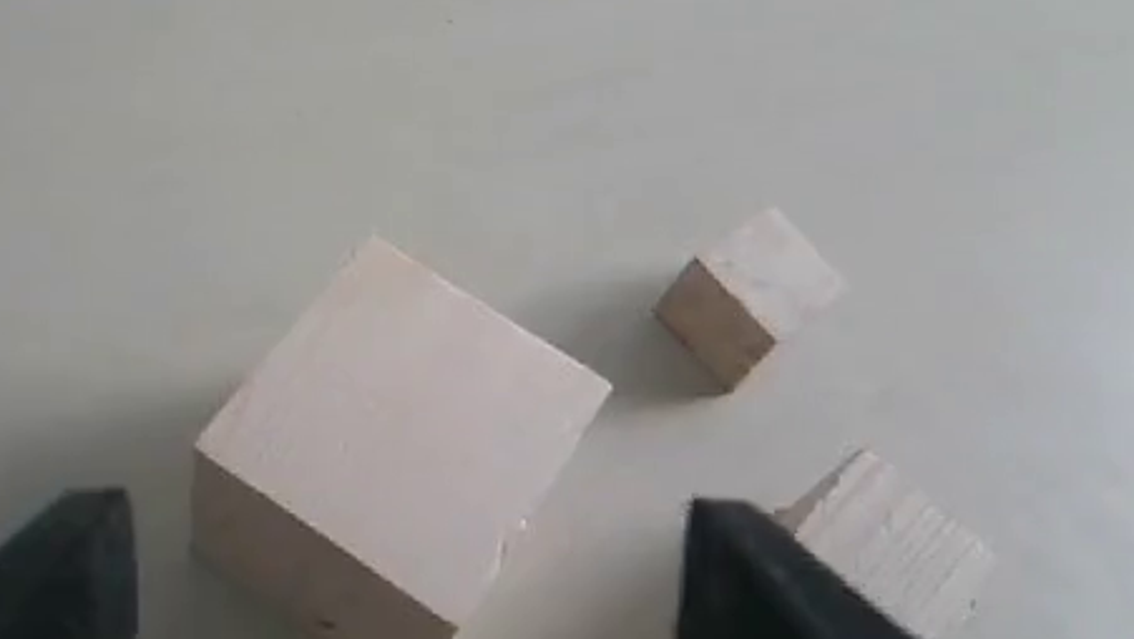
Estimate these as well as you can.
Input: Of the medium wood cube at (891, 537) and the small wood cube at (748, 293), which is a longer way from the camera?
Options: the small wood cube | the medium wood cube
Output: the small wood cube
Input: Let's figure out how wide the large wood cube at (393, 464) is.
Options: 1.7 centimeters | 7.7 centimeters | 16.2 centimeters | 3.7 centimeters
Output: 7.7 centimeters
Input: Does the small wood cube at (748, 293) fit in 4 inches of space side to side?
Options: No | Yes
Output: Yes
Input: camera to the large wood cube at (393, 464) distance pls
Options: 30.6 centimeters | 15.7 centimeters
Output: 30.6 centimeters
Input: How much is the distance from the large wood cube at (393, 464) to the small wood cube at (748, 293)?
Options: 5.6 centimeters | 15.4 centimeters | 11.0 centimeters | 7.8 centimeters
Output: 15.4 centimeters
